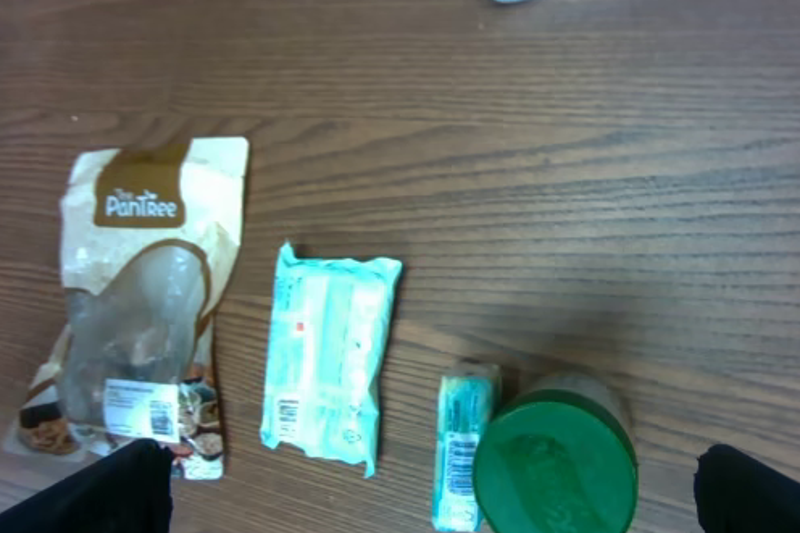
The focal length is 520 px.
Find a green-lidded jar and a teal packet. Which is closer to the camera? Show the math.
Green-lidded jar: pixel (557, 464), depth ≈ 20.5 cm
Teal packet: pixel (334, 293), depth ≈ 30.2 cm
Compare the depths: 20.5 < 30.2
Closer: green-lidded jar
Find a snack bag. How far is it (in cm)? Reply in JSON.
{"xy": [152, 204], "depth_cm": 35.4}
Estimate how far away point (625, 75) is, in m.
0.283
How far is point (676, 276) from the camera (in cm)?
27.2
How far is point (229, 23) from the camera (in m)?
0.364
